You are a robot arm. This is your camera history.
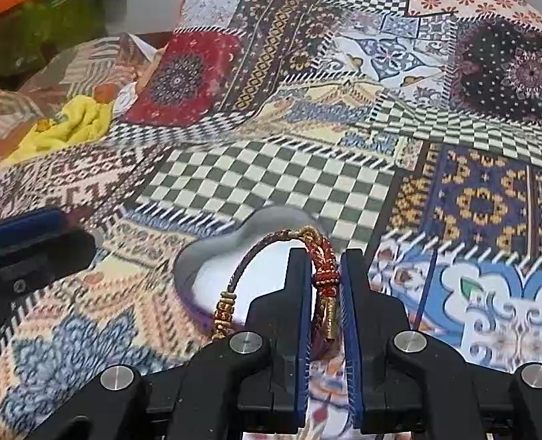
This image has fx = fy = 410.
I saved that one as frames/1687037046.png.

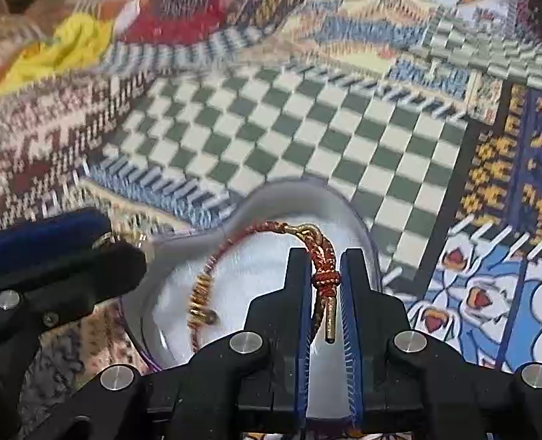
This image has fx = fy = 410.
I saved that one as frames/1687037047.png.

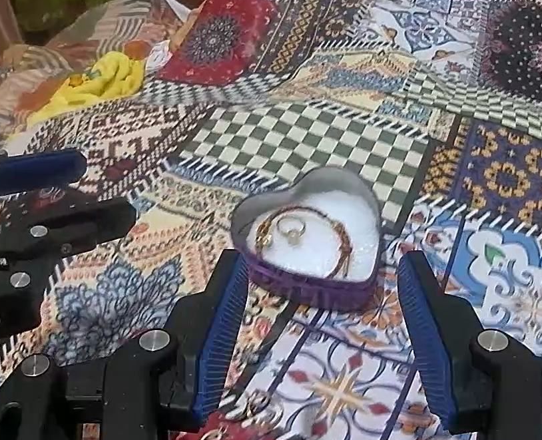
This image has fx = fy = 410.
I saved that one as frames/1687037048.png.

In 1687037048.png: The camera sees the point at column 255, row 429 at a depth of 202 millimeters.
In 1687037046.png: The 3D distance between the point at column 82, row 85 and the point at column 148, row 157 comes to 787 millimeters.
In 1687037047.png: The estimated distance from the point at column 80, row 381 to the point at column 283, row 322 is 122 millimeters.
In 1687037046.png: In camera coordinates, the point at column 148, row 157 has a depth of 394 millimeters.
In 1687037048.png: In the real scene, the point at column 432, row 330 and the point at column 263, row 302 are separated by 184 millimeters, point to point.
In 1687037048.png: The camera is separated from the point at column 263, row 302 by 262 millimeters.
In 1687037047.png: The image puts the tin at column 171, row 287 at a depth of 168 millimeters.
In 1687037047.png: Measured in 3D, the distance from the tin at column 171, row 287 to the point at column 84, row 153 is 139 millimeters.
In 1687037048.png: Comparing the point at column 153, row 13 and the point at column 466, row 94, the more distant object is the point at column 153, row 13.
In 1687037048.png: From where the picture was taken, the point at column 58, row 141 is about 424 millimeters away.
